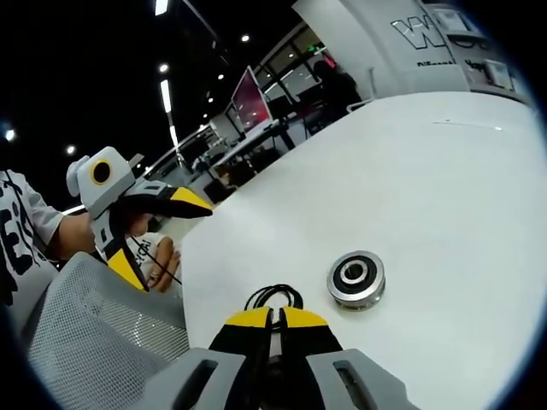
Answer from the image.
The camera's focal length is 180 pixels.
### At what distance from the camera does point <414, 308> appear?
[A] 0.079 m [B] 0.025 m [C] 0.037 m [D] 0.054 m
A

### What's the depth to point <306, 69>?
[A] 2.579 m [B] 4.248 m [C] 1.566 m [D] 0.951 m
A

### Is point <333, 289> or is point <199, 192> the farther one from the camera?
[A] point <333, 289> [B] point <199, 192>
B

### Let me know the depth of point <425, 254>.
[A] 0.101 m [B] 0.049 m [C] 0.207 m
A

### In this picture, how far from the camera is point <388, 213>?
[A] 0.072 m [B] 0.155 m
B

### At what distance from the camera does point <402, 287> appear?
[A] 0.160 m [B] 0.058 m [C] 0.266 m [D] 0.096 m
D

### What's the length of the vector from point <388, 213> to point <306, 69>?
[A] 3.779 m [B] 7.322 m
A

